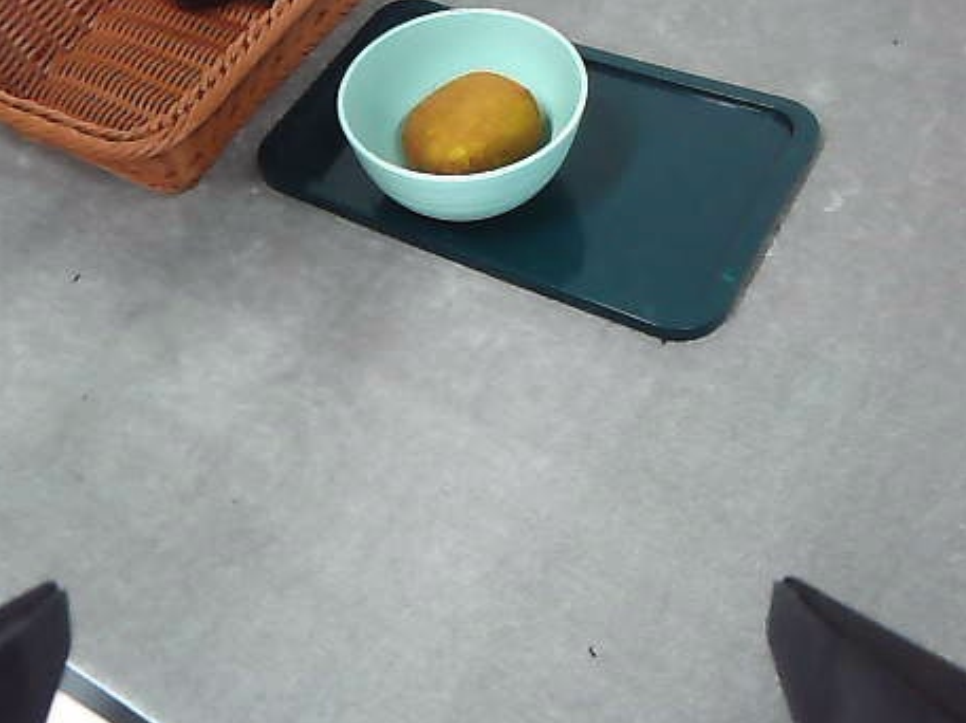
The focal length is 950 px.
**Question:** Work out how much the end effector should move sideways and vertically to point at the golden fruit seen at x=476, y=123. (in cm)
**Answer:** 3 right, 2 up

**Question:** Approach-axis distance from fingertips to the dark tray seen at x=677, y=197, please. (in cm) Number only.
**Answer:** 38

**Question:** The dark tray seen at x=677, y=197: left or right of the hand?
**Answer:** right

